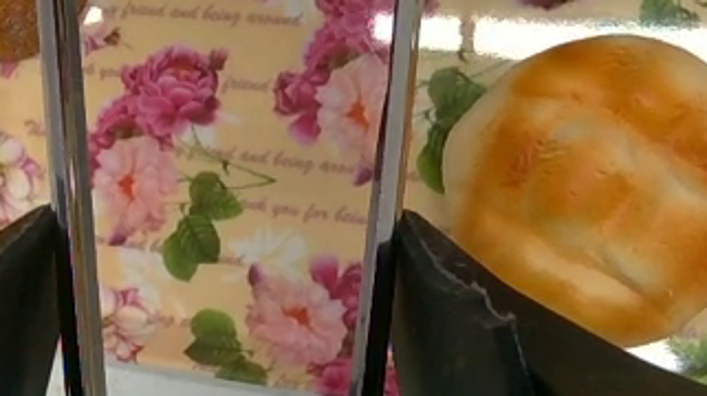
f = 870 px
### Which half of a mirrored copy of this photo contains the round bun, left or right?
Left

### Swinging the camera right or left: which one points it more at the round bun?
Right

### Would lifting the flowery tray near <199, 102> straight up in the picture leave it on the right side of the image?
No

